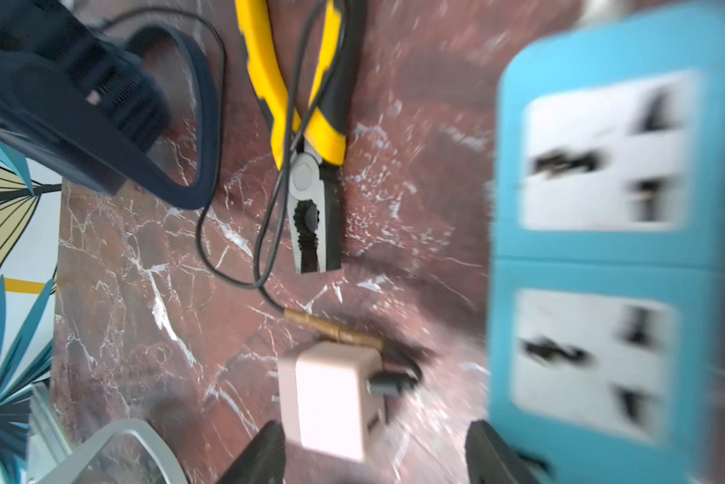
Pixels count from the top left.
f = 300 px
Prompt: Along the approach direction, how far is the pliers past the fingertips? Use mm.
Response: 78 mm

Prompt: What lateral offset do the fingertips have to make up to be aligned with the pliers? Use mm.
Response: 29 mm to the left

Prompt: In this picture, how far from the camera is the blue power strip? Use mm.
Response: 74 mm

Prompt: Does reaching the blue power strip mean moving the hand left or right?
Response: Right

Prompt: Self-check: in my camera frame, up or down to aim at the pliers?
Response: Up

